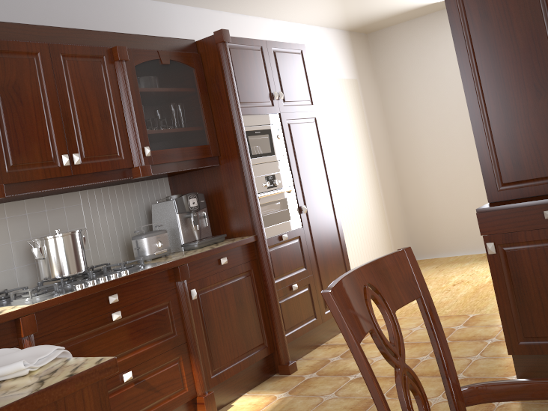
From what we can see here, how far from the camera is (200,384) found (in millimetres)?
3364

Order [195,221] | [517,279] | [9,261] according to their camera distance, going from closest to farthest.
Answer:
[517,279], [9,261], [195,221]

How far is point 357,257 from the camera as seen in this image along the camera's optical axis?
6072mm

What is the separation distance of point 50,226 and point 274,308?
1328 millimetres

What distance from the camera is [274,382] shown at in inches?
149

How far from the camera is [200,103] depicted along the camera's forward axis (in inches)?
152

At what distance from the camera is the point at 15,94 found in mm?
2859

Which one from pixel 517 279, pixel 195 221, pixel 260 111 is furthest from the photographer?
pixel 260 111

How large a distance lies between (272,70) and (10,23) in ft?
6.05

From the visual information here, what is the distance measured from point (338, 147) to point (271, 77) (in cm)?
192

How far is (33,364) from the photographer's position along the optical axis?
1.42 metres

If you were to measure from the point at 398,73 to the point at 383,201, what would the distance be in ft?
4.47

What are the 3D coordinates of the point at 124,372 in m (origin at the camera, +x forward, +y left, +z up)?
(3.02, 0.66, -0.74)

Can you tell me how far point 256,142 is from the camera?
13.4ft

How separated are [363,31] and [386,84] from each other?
615mm

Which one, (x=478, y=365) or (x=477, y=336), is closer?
(x=478, y=365)

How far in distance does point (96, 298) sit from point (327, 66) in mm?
3862

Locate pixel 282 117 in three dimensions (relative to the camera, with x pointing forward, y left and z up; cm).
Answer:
(434, -6, 58)

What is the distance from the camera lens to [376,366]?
146 inches

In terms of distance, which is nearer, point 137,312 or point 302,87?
point 137,312

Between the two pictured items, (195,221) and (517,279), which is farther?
(195,221)

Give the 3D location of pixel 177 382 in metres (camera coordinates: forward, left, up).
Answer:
(3.27, 0.46, -0.85)

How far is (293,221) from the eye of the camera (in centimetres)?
428
